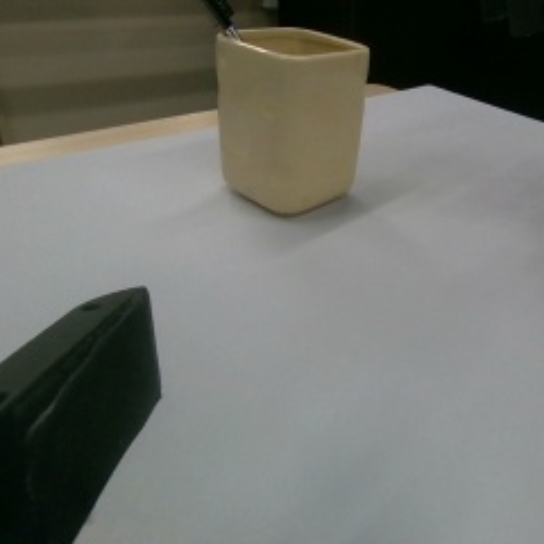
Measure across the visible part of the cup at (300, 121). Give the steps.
Actual size ≈ 9.9 cm
Edges: (218, 121), (361, 121)
Size in the image = 361 - 218 = 143 px
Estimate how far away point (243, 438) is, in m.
0.202
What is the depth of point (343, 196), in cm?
38.6
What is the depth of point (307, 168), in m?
0.334
